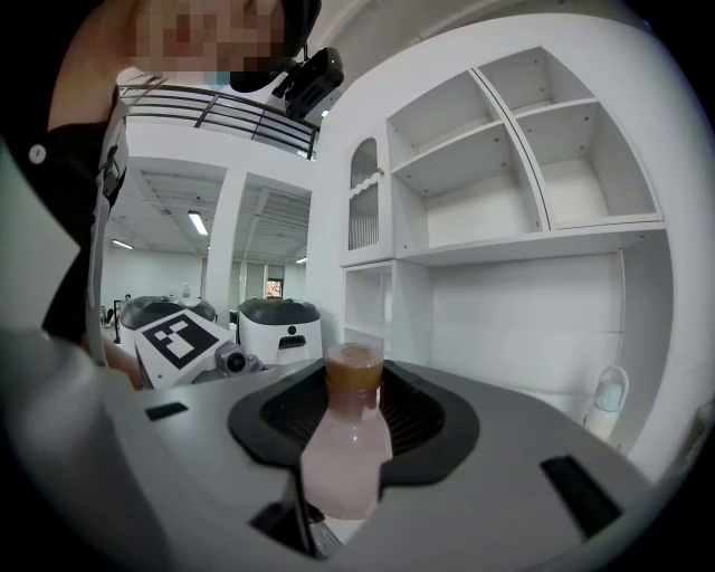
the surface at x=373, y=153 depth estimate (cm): 60
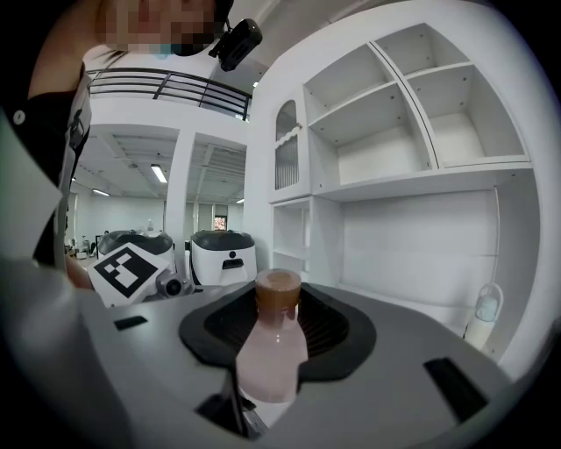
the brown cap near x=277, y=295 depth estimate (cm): 8
